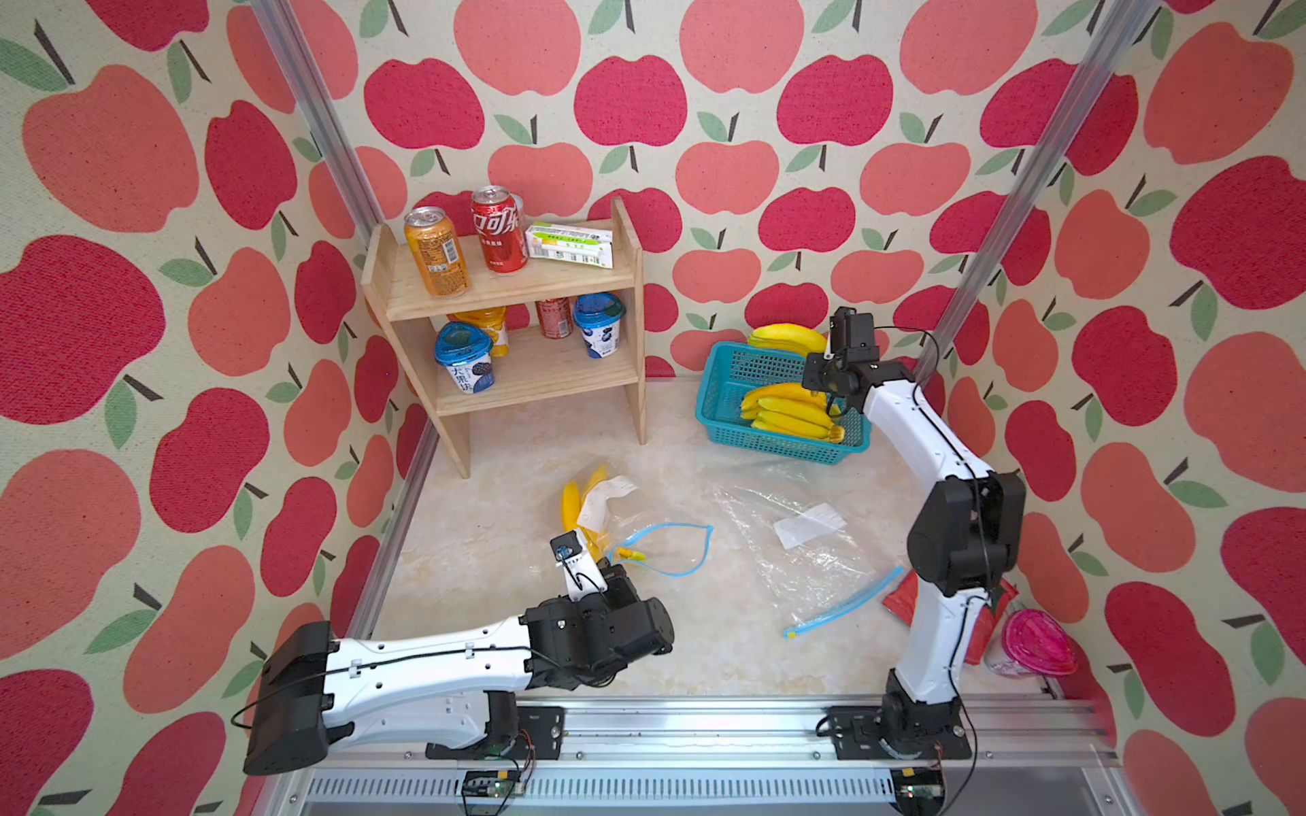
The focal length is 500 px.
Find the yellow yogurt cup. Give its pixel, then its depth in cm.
(492, 320), 90.5 cm
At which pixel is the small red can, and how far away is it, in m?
(555, 317), 0.962 m
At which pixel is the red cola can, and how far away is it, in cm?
(503, 241), 74.8 cm
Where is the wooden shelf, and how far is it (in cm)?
(536, 370), 97.4 cm
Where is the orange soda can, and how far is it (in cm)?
(433, 236), 66.8 cm
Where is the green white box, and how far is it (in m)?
(552, 243), 0.783 m
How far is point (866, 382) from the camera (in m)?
0.674
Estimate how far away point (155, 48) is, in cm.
54.2
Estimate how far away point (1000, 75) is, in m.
0.783
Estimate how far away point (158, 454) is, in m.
0.547
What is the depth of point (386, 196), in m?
0.916
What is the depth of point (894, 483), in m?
1.054
